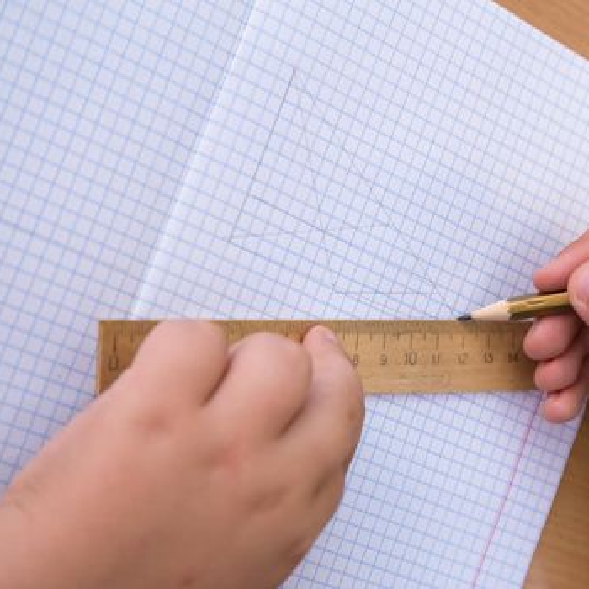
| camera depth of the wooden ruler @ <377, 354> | 35 cm |
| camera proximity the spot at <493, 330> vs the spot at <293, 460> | The spot at <293, 460> |
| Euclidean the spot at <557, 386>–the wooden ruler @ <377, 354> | 7 cm |
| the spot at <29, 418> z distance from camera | 33 cm |
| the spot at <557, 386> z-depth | 37 cm |
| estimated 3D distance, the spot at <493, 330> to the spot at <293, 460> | 10 cm |
